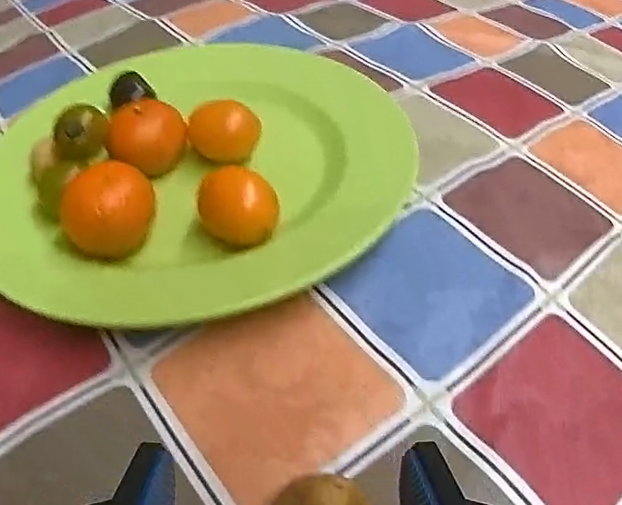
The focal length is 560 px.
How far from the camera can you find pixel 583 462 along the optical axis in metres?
0.162

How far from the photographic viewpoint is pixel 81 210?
0.668 feet

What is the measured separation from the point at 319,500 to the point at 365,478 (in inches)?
1.30

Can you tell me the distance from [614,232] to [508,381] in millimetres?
111

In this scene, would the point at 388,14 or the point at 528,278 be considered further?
the point at 388,14

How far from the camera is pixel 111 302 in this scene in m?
0.189

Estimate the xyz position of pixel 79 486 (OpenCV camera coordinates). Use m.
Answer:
(-0.074, 0.074, 0.157)

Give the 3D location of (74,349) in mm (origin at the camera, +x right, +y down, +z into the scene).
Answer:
(-89, 35, 196)

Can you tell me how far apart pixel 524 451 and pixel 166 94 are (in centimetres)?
26.2

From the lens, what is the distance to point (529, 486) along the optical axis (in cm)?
15.7

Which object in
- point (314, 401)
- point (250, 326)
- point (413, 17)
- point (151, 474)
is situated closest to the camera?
point (151, 474)

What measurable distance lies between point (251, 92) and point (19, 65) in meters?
0.220

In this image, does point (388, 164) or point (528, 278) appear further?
point (388, 164)

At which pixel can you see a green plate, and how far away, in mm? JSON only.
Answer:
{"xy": [352, 188], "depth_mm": 238}

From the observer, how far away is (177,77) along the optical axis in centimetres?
31.6

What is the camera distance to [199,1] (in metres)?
0.454

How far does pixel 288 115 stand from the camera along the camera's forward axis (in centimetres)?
29.7

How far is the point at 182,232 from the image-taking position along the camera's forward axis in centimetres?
23.3
